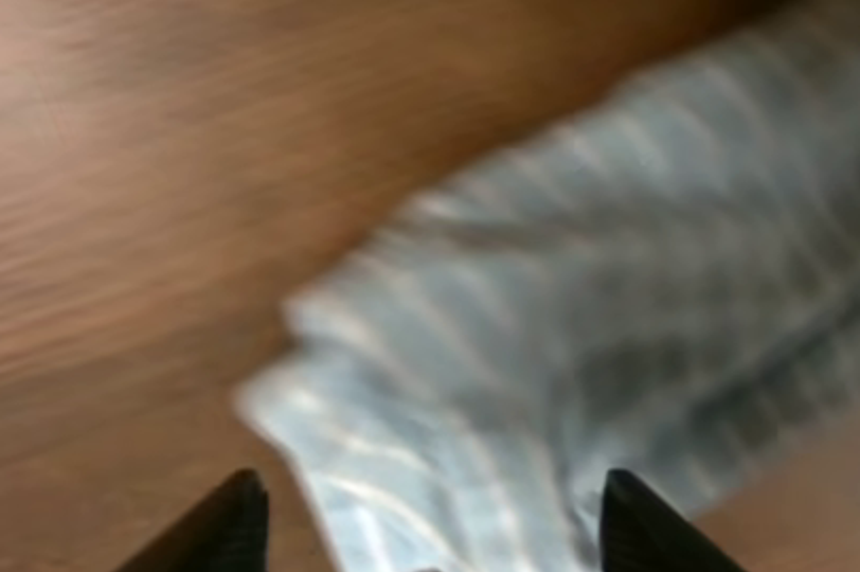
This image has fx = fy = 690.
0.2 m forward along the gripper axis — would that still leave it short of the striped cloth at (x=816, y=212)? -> no
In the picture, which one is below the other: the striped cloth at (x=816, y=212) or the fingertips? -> the fingertips
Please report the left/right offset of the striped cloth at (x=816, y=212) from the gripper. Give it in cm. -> right 8.8 cm
